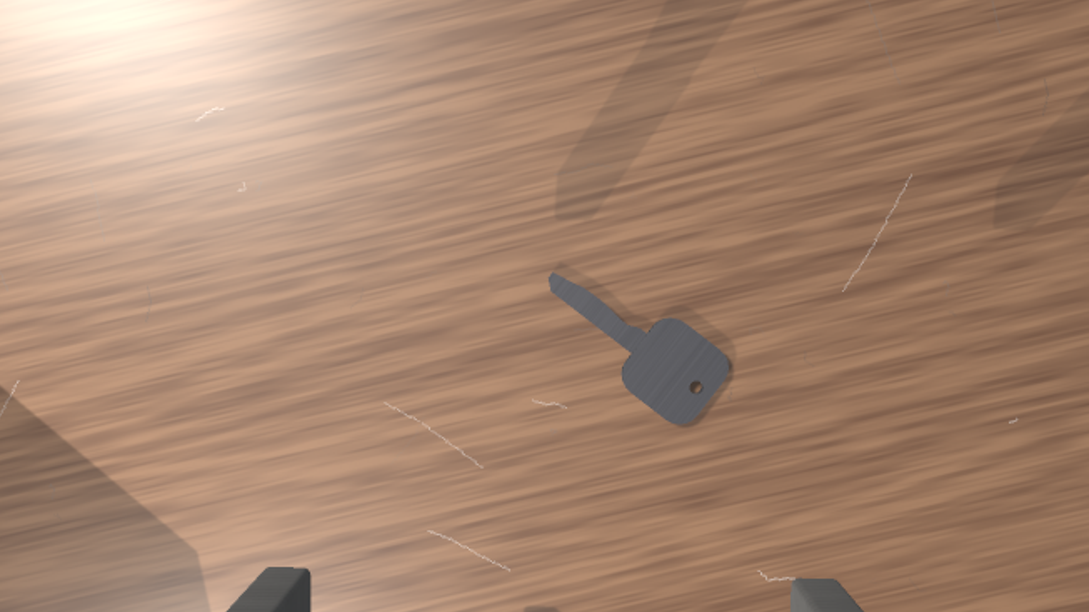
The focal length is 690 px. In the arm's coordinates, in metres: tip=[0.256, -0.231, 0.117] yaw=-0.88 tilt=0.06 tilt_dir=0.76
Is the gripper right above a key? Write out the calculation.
Key: pixel (656, 356)
Where the gripper would land: (552, 500)
Offset right in the image ≈ 0.029 m
Offset up in the image ≈ 0.043 m
Image right, in the arm's axes = (cos(yaw), sin(yaw)) = (cos(-0.88), sin(-0.88)) = (0.637, -0.771)
Image up, in the arm's axes = (-sin(yaw), cos(yaw)) = (0.771, 0.637)
Move = offset right × image right + offset up × image up = 0.029 × (0.637, -0.771) + 0.043 × (0.771, 0.637) = (0.052, 0.005) m
Target = tip + move = (0.256, -0.231) + (0.052, 0.005) = (0.308, -0.226) m
Length of the move = √(0.052² + 0.005²) = 0.052 m
Lined up (within 0.02 m)? 0.052 ≥ 0.02, so no
